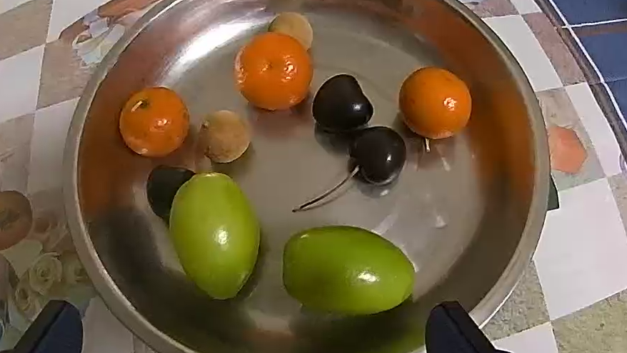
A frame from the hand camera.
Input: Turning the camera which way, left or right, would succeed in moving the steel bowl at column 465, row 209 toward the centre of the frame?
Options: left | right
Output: right
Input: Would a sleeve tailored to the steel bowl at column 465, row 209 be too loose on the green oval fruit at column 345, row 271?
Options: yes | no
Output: yes
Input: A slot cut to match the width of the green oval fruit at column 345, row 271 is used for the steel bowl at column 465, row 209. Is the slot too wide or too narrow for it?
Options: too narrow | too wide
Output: too narrow
